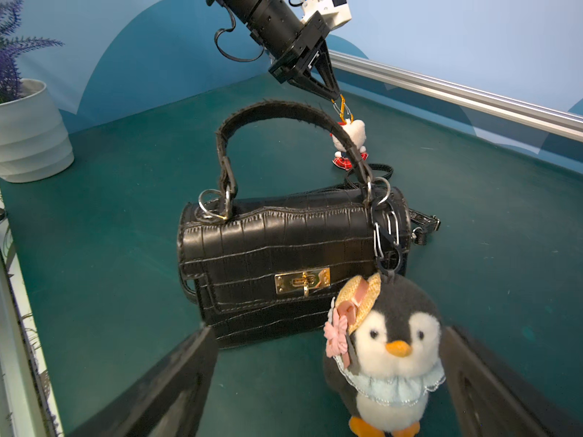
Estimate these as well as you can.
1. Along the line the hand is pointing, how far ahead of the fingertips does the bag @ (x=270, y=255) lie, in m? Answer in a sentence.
That'd be 0.089m.
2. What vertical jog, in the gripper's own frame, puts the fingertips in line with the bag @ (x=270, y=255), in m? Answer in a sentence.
Shift 0.024m down.
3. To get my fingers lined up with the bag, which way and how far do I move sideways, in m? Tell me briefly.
0.040m left or so.
